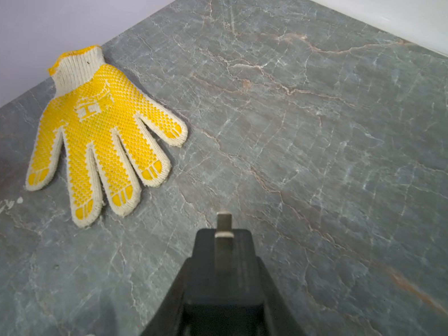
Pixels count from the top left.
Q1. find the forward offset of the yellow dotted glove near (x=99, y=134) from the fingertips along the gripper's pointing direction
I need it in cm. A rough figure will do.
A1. roughly 13 cm

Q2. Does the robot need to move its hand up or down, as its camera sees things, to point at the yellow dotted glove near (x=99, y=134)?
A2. up

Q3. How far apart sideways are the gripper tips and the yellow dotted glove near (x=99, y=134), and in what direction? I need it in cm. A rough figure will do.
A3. left 13 cm

